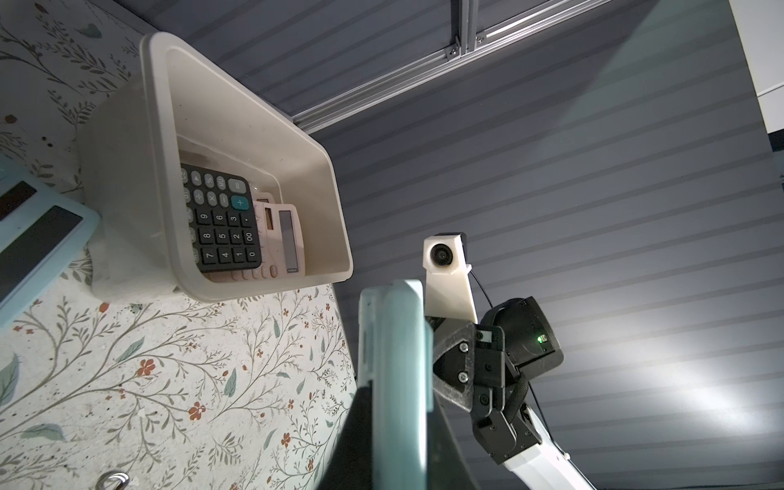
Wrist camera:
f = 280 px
(1) When packing items in order from the camera's right side to its left side, would the gripper be packed after the black calculator?
Solution: no
(2) Which way should the camera pan to push the black calculator out of the frame as quickly as possible: right or left?
Solution: right
